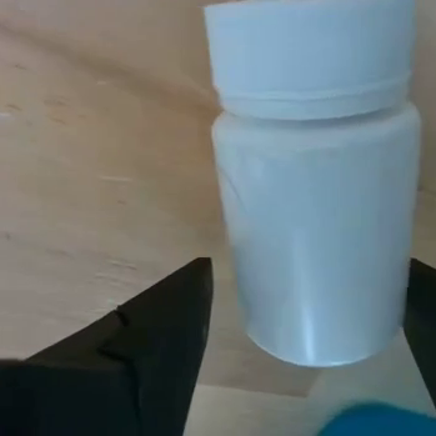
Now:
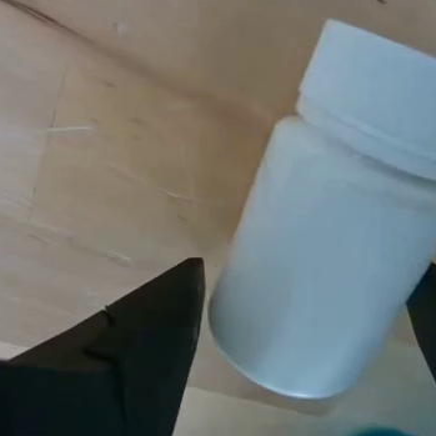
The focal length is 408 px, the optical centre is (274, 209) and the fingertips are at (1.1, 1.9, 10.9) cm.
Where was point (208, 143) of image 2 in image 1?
[138, 120]
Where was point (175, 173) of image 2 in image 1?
[108, 154]
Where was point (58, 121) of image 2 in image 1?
out of view
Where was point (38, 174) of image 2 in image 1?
out of view
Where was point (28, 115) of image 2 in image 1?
out of view
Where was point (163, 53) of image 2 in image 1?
[71, 28]
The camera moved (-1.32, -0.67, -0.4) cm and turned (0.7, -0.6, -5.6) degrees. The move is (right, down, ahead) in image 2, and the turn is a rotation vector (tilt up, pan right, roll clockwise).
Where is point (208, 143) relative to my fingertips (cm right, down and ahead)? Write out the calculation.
Match in image 1: (138, 120)
Lens distortion: small
With the camera's turn undone = (138, 120) rotated by (-0.7, 0.6, 5.6) degrees = (152, 113)
Parallax in x = 152 − 208 = -56 px
Pixels from centre = 152 − 274 = -122 px
Depth = (focal length × move right − pixels from centre × move ahead) ÷ parallax = (408 × (-1.32) − (-122) × (-0.4)) ÷ (-56) = (-538.56 − 48.8) ÷ (-56) = -587.36 ÷ (-56) = 10.5 cm
Right of the camera = (x − centre x) × depth ÷ focal length = (208 − 274) × 10.5 ÷ 408 = -1.7 cm
Down from the camera = (y − centre y) × depth ÷ focal length = (143 − 209) × 10.5 ÷ 408 = -1.7 cm
Offset = (right, down, depth) − fingertips = (-1.7, -1.7, 10.5) − (1.1, 1.9, 10.9) = (-2.8, -3.6, -0.4) cm
Between the fingers? no
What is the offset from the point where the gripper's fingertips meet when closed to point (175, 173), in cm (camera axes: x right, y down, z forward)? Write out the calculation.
Match in image 1: (108, 154)
Lens distortion: small
With the camera's turn undone = (108, 154) rotated by (-0.7, 0.6, 5.6) degrees = (119, 144)
Parallax in x = 119 − 175 = -56 px
Pixels from centre = 119 − 274 = -155 px
Depth = (focal length × move right − pixels from centre × move ahead) ÷ parallax = (408 × (-1.32) − (-155) × (-0.4)) ÷ (-56) = (-538.56 − 62) ÷ (-56) = -600.56 ÷ (-56) = 10.7 cm
Right of the camera = (x − centre x) × depth ÷ focal length = (175 − 274) × 10.7 ÷ 408 = -2.6 cm
Down from the camera = (y − centre y) × depth ÷ focal length = (173 − 209) × 10.7 ÷ 408 = -0.9 cm
Offset = (right, down, depth) − fingertips = (-2.6, -0.9, 10.7) − (1.1, 1.9, 10.9) = (-3.7, -2.8, -0.2) cm
Between the fingers? no
